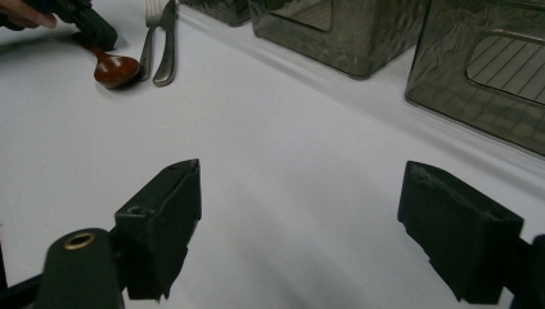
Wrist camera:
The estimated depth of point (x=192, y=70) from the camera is 276 mm.
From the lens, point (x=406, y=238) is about 136 mm away.
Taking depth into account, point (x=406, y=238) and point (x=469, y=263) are 74 mm apart.
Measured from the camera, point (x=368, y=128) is 191 mm away.
